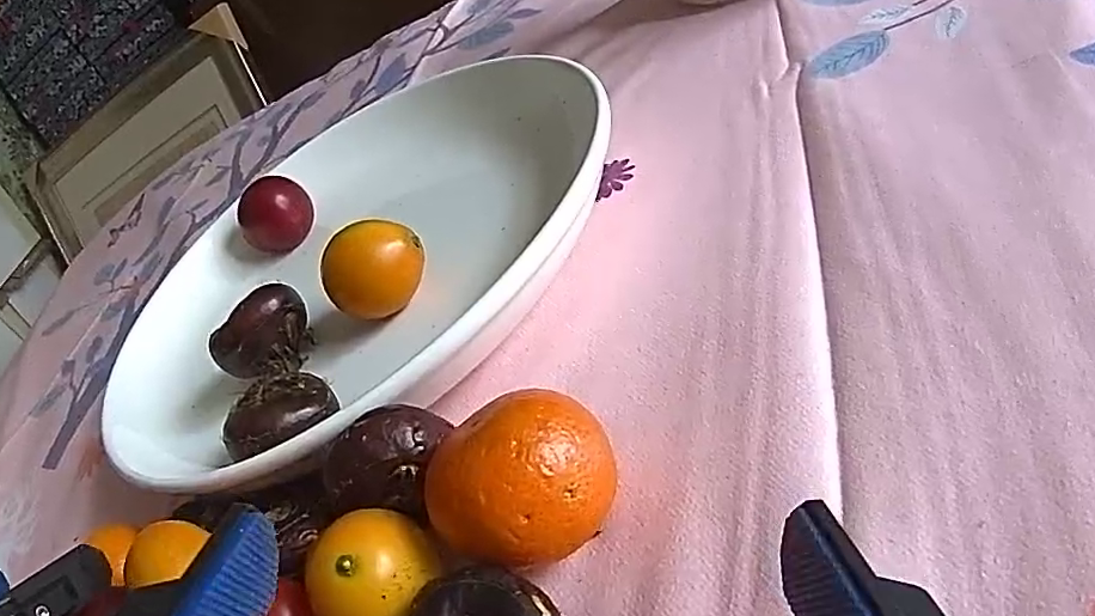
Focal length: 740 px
Which of the dark brown round fruit at 285,404 or the big orange at 524,480 would a right-to-left scan of the image pass over second? -> the dark brown round fruit
If the big orange at 524,480 shifted slightly right in the frame, would the horizontal distance between the big orange at 524,480 and the dark brown round fruit at 285,404 shrink? -> no
